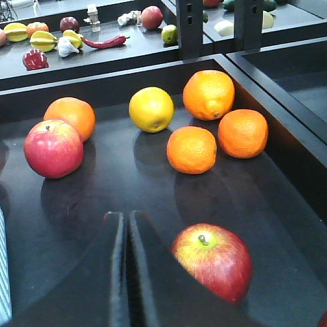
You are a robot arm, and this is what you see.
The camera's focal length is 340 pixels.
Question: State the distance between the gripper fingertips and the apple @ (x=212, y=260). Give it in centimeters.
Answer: Approximately 20.9 cm.

